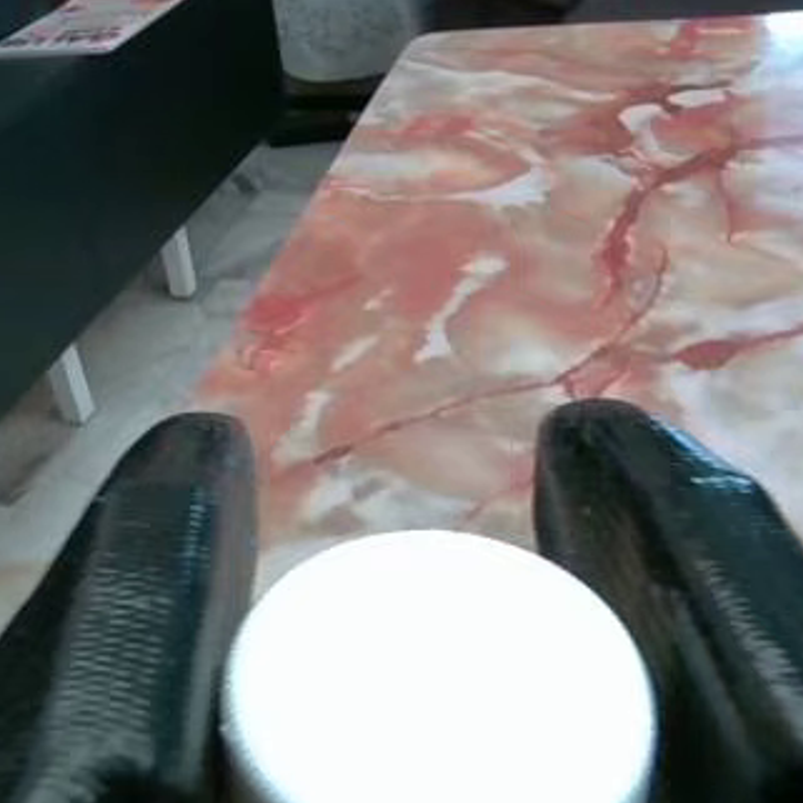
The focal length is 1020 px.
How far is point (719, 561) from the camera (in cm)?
6.7
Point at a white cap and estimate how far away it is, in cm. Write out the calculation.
Pixel: (436, 731)
Edges: (226, 750), (654, 750)
Span in pixels = 654 − 226 = 428 px
Physical span ≈ 2.6 cm
Distance from the camera = focal length × physical span ÷ span in pixels = 1020 × 2.6 ÷ 428 = 6.2 cm
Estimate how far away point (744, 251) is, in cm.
37.7
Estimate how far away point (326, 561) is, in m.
0.074
